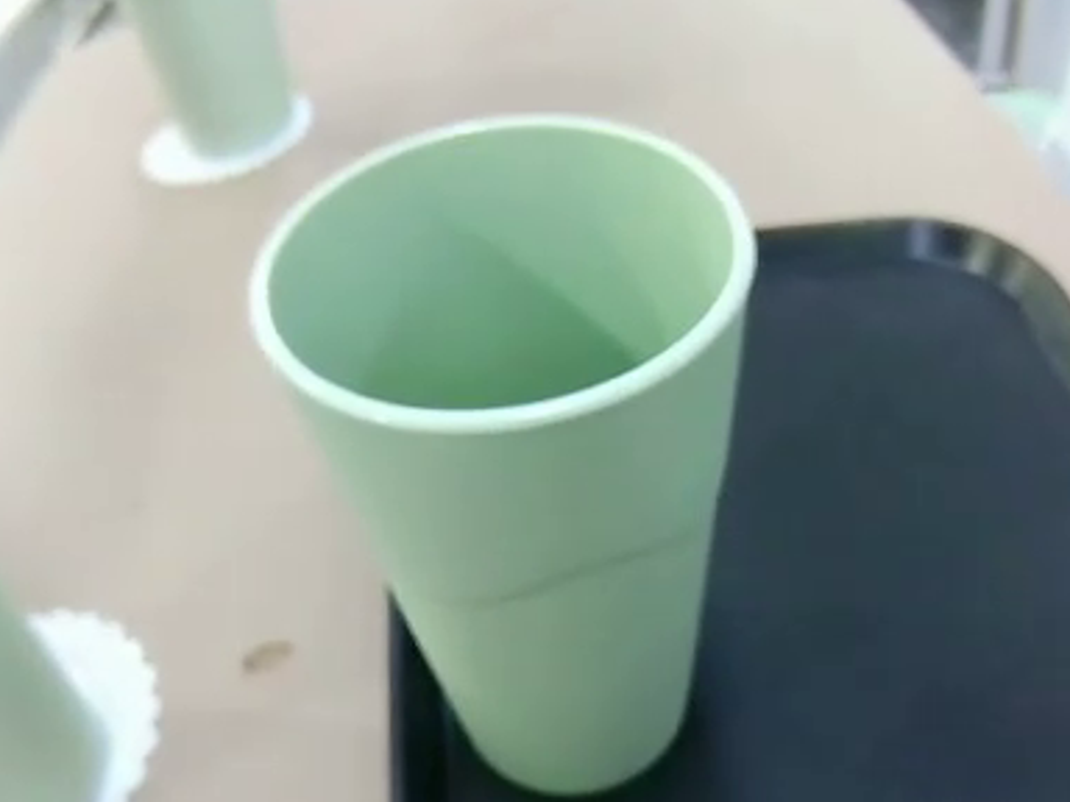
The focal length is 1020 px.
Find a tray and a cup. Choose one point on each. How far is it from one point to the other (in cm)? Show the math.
Tray: pixel (973, 616), depth: about 29.3 cm
Cup: pixel (497, 310), depth: about 22.4 cm
Difference in the image plane: about 16.2 cm
Depth difference = 29.3 - 22.4 = 6.9 cm
Distance = sqrt(difference in the image plane^2 + depth difference^2) = sqrt(16.2^2 + 6.9^2) = 17.6 cm
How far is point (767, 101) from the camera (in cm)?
48.7
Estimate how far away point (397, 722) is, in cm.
27.7
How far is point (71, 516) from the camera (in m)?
0.363
